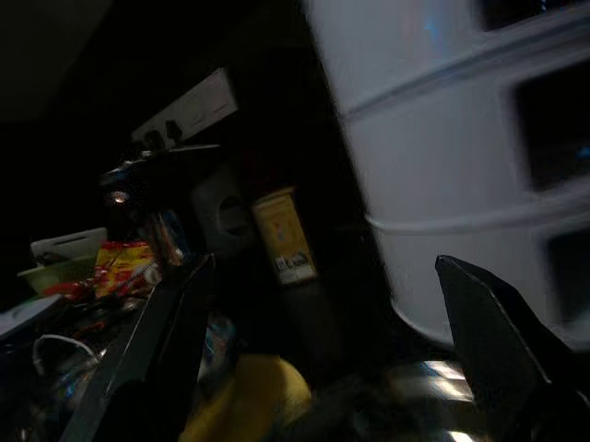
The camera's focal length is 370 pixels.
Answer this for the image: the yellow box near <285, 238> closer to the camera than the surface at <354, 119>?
no
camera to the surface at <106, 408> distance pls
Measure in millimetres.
around 60 mm
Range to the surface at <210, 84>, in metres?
around 0.702 m
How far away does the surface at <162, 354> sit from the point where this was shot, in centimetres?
around 7.0 cm
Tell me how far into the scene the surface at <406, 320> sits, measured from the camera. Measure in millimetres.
around 356 mm
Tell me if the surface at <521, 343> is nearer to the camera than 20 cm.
yes
